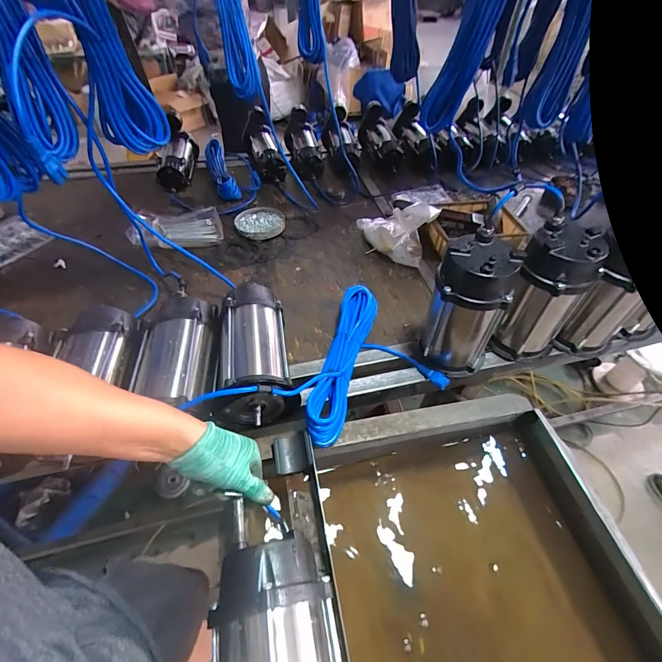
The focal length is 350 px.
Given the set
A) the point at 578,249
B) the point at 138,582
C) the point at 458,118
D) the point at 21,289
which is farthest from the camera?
the point at 458,118

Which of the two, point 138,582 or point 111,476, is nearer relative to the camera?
point 138,582

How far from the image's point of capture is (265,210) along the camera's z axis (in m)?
1.030

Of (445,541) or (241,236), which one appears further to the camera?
(241,236)

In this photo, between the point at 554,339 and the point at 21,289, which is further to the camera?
the point at 21,289

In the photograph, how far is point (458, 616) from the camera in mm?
629

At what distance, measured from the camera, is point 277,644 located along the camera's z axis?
351 millimetres

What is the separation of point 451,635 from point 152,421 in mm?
635

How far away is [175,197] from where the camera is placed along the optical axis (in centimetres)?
107.4

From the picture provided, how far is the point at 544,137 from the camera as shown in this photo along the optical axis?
48.48 inches

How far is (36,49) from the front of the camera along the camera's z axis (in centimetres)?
46.8

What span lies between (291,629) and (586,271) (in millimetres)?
636

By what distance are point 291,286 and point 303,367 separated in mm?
244

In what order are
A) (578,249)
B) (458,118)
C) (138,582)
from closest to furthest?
(138,582) < (578,249) < (458,118)

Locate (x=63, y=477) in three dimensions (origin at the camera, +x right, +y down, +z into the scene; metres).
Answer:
(-0.918, 0.504, 1.207)

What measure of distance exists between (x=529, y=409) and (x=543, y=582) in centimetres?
30.7

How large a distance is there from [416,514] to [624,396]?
1.130 m

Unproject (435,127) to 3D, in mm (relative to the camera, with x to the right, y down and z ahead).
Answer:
(208, -405, 698)

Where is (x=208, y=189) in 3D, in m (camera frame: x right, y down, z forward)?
(-0.394, -0.456, 1.129)

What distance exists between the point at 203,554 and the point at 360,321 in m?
0.971

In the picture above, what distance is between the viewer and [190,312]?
63.4 cm

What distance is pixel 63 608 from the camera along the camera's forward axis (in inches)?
12.13

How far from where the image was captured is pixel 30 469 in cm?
57.6
